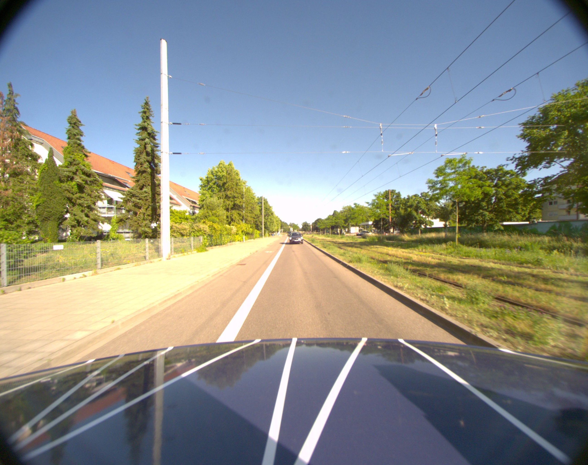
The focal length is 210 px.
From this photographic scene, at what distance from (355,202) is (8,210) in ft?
119

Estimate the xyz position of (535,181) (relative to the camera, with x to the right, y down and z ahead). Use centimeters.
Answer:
(1729, -386, 1487)

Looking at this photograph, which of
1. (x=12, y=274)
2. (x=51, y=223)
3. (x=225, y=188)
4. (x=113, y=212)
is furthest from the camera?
(x=225, y=188)

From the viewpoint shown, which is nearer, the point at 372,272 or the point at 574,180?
the point at 372,272

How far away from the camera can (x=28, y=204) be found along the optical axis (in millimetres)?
13856

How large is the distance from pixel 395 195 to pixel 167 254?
56.5 m

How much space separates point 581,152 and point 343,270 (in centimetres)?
1593

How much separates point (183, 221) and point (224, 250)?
62.9 feet

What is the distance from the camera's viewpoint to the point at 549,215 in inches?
2161

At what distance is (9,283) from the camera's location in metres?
5.48

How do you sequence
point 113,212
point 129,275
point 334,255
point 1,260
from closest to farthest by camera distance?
point 1,260
point 129,275
point 334,255
point 113,212

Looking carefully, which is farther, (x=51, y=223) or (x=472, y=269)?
(x=51, y=223)

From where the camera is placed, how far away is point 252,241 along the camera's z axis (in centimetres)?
3237

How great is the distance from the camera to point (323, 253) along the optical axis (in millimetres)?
15674

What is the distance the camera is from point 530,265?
8.23m

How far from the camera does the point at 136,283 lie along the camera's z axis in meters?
6.71

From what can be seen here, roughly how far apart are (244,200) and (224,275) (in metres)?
22.3

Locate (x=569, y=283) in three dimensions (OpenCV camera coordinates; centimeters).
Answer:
(799, 141, 601)

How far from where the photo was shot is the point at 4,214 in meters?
13.0

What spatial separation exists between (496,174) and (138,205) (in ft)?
132

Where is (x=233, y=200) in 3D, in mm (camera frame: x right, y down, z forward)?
(-8885, -4912, 29758)

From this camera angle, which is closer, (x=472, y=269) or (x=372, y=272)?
(x=372, y=272)

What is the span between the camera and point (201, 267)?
9.87 meters
